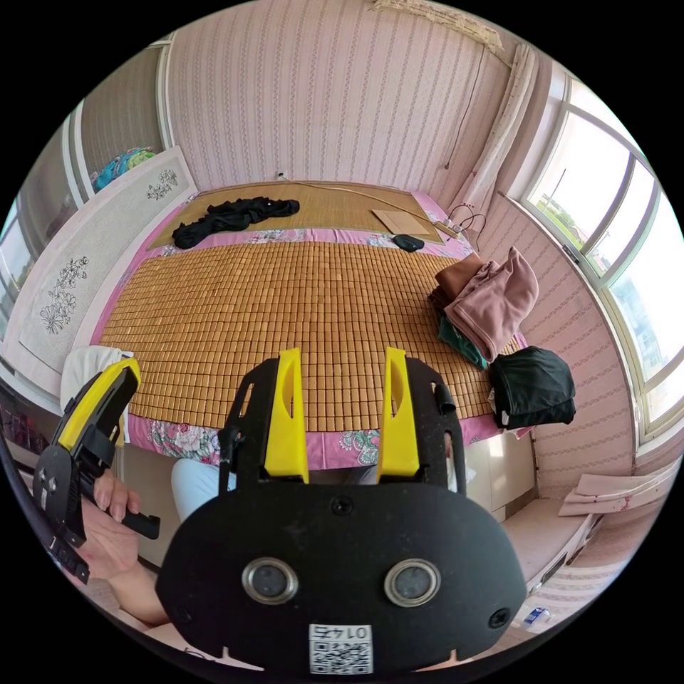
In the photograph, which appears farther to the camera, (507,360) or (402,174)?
(402,174)

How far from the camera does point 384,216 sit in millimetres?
1239

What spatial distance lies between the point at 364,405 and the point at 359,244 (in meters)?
0.859

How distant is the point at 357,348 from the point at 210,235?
1.143 meters

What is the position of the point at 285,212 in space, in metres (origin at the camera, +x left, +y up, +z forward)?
(0.387, 0.902, 1.099)

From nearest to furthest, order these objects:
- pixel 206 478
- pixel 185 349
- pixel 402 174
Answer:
1. pixel 206 478
2. pixel 185 349
3. pixel 402 174

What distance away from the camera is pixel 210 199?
1214 millimetres

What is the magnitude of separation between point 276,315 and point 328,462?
0.546 meters

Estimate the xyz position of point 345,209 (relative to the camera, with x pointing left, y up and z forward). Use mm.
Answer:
(-6, 1015, 1231)

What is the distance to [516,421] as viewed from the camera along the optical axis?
1.829 ft

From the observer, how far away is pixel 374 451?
563 millimetres

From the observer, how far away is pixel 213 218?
0.926 metres

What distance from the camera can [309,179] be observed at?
1.534 m

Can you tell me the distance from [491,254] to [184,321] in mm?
2494

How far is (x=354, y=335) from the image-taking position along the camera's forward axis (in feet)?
2.404

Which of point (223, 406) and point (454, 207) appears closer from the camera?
point (223, 406)

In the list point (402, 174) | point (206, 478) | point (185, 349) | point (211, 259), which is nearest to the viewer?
point (206, 478)

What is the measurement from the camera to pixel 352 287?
849 mm

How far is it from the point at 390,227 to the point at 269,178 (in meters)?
1.387

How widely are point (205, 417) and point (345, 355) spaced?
51.4cm

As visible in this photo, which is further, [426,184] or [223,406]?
[426,184]

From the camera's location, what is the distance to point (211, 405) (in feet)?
1.789

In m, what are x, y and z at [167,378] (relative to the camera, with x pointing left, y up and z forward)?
(0.640, -0.101, 0.553)
